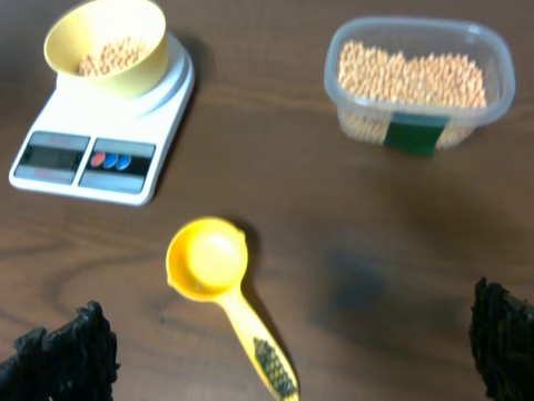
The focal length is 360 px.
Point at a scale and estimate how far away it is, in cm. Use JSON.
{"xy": [91, 155], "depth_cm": 36.0}
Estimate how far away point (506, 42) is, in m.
0.430
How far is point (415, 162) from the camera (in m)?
0.356
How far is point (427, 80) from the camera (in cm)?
36.2
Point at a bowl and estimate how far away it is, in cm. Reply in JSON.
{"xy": [101, 21], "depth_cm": 38.5}
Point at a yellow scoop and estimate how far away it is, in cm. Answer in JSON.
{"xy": [206, 262], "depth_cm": 30.4}
